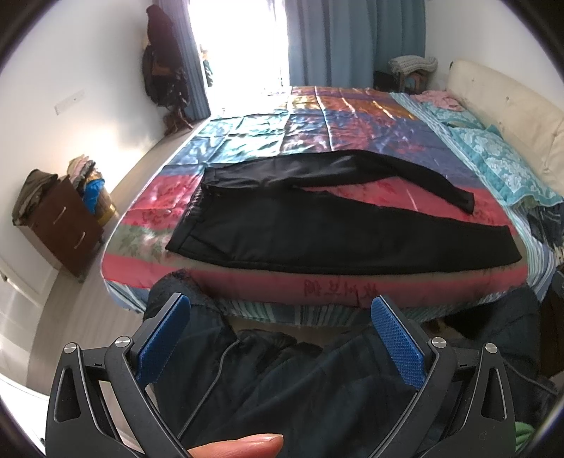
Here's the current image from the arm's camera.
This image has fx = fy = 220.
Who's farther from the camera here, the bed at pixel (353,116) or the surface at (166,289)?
The bed at pixel (353,116).

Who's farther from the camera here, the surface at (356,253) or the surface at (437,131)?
The surface at (437,131).

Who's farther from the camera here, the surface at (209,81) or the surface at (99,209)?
The surface at (209,81).

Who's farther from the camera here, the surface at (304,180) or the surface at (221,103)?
The surface at (221,103).

